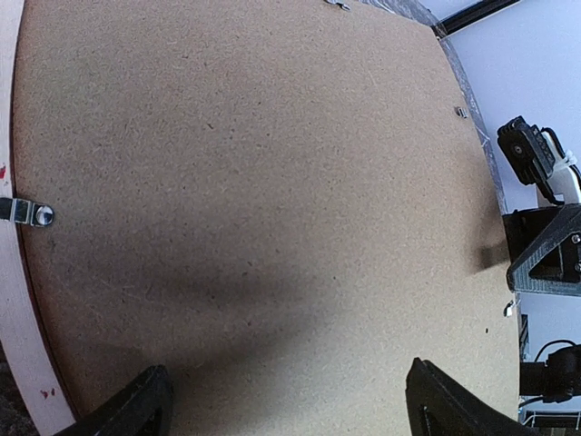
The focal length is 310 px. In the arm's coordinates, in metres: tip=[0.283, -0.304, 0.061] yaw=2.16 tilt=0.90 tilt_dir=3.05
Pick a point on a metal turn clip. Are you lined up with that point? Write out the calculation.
Metal turn clip: at (19, 211)
Going straight down, the gripper lands at: (241, 367)
Error right in the image ~ -0.088 m
Error up in the image ~ 0.054 m
Image right, in the arm's axes = (cos(yaw), sin(yaw)) = (cos(2.16), sin(2.16)) = (-0.556, 0.831)
Image up, in the arm's axes = (-sin(yaw), cos(yaw)) = (-0.831, -0.556)
Move = error right * image right + error up * image up = -0.088 * (-0.556, 0.831) + 0.054 * (-0.831, -0.556) = (0.004, -0.103) m
Goal = tip + move = (0.283, -0.304) + (0.004, -0.103) = (0.287, -0.407) m
Length of the move = sqrt(0.004**2 + (-0.103)**2) = 0.103 m
Lined up (within 0.02 m)? 0.103 >= 0.02, so no
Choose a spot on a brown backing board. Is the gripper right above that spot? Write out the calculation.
Brown backing board: at (260, 172)
Going straight down, the gripper lands at: (241, 367)
Error right in the image ~ 0.010 m
Error up in the image ~ 0.085 m
Image right, in the arm's axes = (cos(yaw), sin(yaw)) = (cos(2.16), sin(2.16)) = (-0.556, 0.831)
Image up, in the arm's axes = (-sin(yaw), cos(yaw)) = (-0.831, -0.556)
Move = error right * image right + error up * image up = 0.010 * (-0.556, 0.831) + 0.085 * (-0.831, -0.556) = (-0.076, -0.039) m
Goal = tip + move = (0.283, -0.304) + (-0.076, -0.039) = (0.207, -0.343) m
Length of the move = sqrt((-0.076)**2 + (-0.039)**2) = 0.085 m
Lined up (within 0.02 m)? 0.085 >= 0.02, so no
